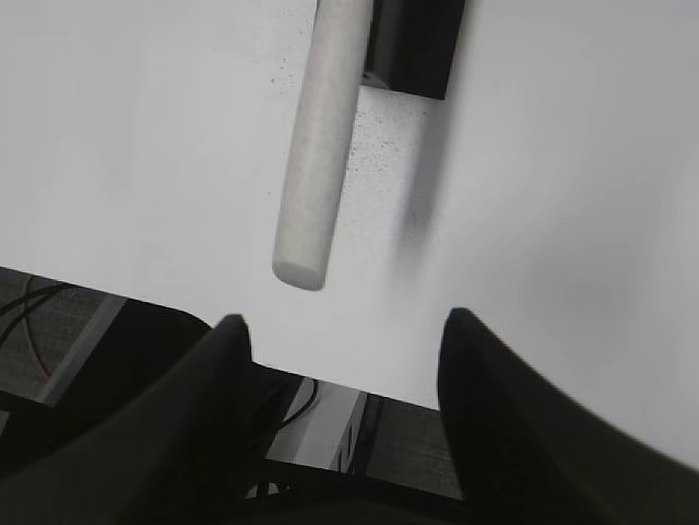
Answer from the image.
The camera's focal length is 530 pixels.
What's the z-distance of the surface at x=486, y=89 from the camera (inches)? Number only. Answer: 11.8
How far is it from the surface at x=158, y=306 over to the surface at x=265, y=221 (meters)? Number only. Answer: 0.102
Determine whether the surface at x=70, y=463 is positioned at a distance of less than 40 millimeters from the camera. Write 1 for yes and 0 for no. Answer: 0
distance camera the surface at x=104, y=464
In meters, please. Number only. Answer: 0.067
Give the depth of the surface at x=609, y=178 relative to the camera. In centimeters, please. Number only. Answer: 30.0
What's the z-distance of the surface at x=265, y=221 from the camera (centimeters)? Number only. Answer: 33.3
